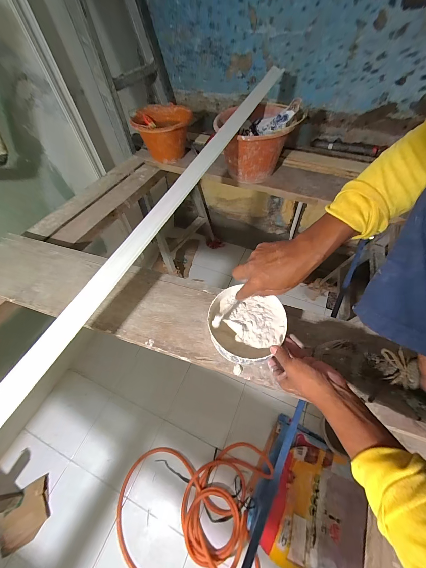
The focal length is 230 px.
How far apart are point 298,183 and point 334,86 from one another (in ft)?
2.090

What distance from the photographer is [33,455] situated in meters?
1.366

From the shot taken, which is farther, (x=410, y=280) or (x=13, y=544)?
(x=13, y=544)

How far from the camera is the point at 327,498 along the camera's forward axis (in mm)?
1215

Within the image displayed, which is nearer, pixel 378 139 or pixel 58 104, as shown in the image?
pixel 58 104

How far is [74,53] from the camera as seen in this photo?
1.019 m

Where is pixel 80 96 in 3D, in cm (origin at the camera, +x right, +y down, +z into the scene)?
(-66.7, -94.8, 115.3)

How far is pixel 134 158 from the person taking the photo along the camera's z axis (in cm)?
112.5

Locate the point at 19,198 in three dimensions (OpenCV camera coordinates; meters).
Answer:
(-0.880, -0.389, 1.044)

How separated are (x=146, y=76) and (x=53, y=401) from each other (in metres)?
1.997

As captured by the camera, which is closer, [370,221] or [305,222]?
[370,221]

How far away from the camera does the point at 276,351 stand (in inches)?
17.23

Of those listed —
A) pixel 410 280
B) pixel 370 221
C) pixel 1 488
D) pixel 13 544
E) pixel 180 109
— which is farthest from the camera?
pixel 1 488

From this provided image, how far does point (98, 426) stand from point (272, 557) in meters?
1.131

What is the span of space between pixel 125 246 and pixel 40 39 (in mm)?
1111

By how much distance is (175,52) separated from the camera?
1.275m

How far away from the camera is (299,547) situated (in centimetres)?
110.2

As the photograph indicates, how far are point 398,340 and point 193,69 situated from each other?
1.677m

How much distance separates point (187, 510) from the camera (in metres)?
1.189

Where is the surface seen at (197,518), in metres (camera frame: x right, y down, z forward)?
(-0.078, 1.196, 1.173)

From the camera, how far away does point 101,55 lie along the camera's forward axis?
1015mm

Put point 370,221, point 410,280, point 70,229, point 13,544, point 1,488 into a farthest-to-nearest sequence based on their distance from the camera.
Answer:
point 1,488, point 13,544, point 70,229, point 370,221, point 410,280

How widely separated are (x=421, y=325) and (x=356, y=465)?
18.9cm
